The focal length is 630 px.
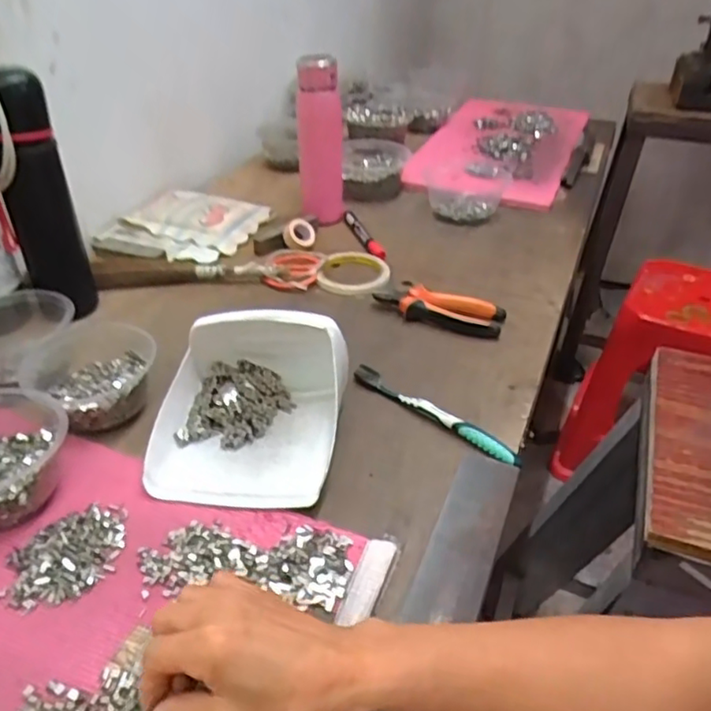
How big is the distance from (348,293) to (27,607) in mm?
472

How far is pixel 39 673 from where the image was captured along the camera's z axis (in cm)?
38.0

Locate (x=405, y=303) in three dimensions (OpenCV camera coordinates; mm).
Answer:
(57, -60, 715)

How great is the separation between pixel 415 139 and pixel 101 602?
3.575 feet

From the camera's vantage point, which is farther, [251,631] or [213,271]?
[213,271]

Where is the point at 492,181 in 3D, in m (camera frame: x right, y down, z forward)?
(0.221, -0.281, 1.011)

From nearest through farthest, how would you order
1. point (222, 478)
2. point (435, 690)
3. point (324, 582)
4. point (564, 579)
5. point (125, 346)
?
point (435, 690)
point (324, 582)
point (222, 478)
point (125, 346)
point (564, 579)

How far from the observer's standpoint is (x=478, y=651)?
34.5 cm

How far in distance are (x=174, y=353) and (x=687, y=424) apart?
53.2cm

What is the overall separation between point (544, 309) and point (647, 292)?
669 mm

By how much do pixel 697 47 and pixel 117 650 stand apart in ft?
5.937

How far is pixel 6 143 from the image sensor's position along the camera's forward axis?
577 mm

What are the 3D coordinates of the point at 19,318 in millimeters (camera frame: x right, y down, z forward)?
(-376, -41, 701)

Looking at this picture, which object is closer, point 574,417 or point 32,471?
point 32,471

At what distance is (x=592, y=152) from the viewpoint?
1186mm

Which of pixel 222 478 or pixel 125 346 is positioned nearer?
pixel 222 478

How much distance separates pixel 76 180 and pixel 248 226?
0.256m

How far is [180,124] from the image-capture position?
101.6 centimetres

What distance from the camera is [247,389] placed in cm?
59.0

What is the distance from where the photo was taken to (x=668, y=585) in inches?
21.64

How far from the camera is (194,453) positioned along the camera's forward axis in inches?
20.90

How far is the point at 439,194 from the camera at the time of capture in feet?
3.173

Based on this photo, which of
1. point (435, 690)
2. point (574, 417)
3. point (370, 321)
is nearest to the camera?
point (435, 690)
